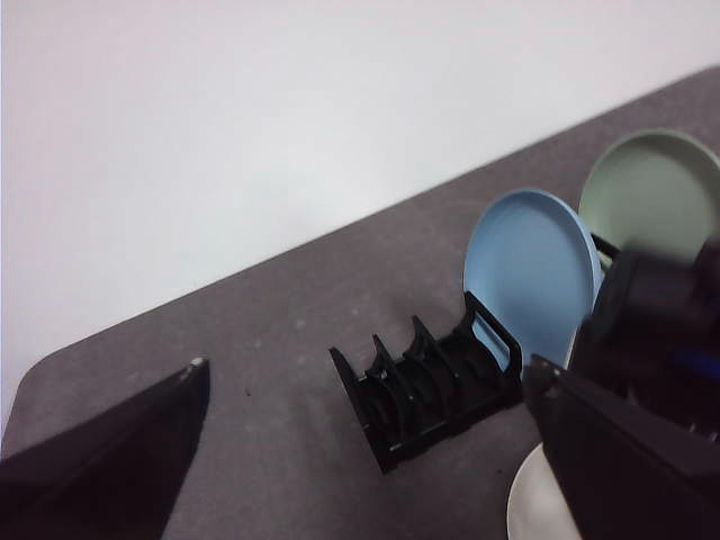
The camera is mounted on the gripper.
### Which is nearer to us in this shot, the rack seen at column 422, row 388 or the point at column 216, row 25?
the rack seen at column 422, row 388

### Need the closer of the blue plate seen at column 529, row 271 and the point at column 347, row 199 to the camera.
the blue plate seen at column 529, row 271

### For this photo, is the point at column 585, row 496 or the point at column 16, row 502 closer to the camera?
the point at column 16, row 502

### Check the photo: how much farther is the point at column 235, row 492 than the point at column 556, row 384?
43.7 centimetres

